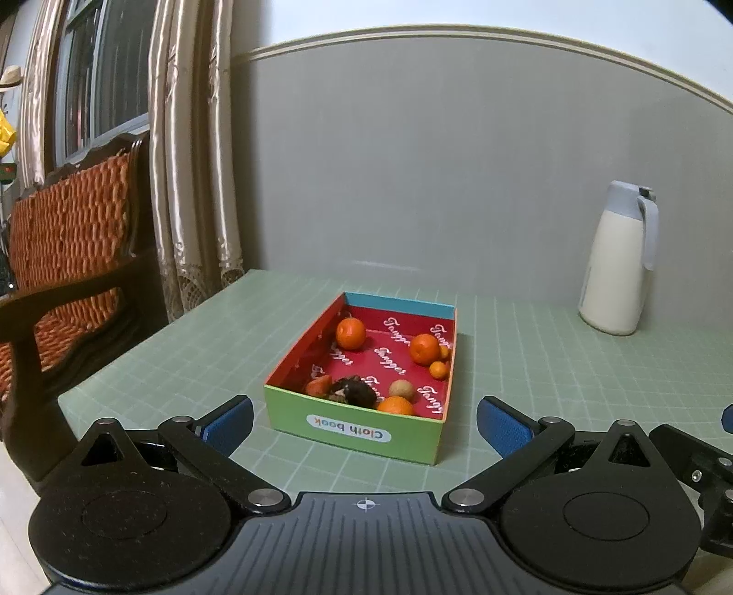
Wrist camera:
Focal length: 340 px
I want to know how far the point at (x=590, y=253) is from the camera.
A) 447.5 centimetres B) 220.4 centimetres C) 53.4 centimetres D) 108.5 centimetres
=> C
Can you measure the point at (x=397, y=476) to the point at (x=424, y=95)?
A) 66.1 centimetres B) 133.9 centimetres
=> A
From the camera's point of view, which is nearer: the point at (x=178, y=337) or the point at (x=500, y=480)?
A) the point at (x=178, y=337) B) the point at (x=500, y=480)
=> B
Give the depth of the point at (x=397, y=476) relative to the camera.
A) 6.7 centimetres B) 59.1 centimetres C) 28.6 centimetres D) 13.8 centimetres
=> C
Tell me how far it is between the point at (x=659, y=356) and the point at (x=590, y=253).
A) 136.3 centimetres B) 42.2 centimetres C) 23.5 centimetres D) 75.9 centimetres
=> C
Distance of the point at (x=219, y=47) from the lens?
A) 55.6 centimetres B) 110.4 centimetres
=> A
Estimate the real-world distance between the point at (x=500, y=480) and the point at (x=219, y=47).
A) 48.9 centimetres B) 89.7 centimetres
=> B
